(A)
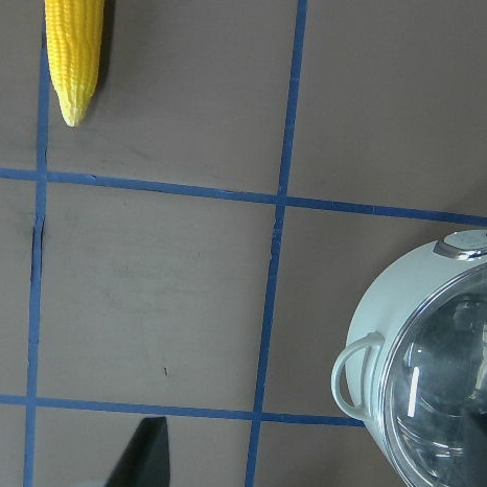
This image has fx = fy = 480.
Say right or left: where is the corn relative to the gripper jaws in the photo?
left

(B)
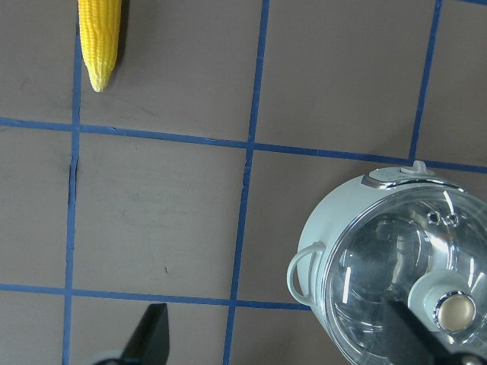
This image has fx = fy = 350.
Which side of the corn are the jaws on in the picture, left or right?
right

